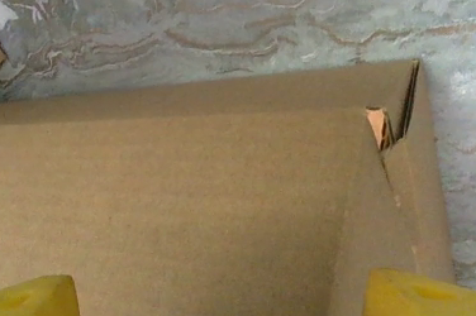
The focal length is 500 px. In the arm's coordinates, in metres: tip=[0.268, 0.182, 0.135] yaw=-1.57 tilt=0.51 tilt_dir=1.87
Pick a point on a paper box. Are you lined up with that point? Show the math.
Paper box: pixel (218, 216)
Going straight down, the gripper lands at: (326, 118)
Error right in the picture ≈ -0.019 m
Error up in the picture ≈ -0.020 m
Picture right, in the arm's axes = (cos(yaw), sin(yaw)) = (cos(-1.57), sin(-1.57)) = (0.001, -1.000)
Picture up, in the arm's axes = (-sin(yaw), cos(yaw)) = (1.000, 0.001)
Move = error right × picture right + error up × picture up = -0.019 × (0.001, -1.000) + (-0.020) × (1.000, 0.001) = (-0.020, 0.019) m
New position = tip + move = (0.268, 0.182) + (-0.020, 0.019) = (0.248, 0.201) m
Length of the move = √((-0.020)² + 0.019²) = 0.028 m
Lined up (within 0.02 m)? 0.028 ≥ 0.02, so no
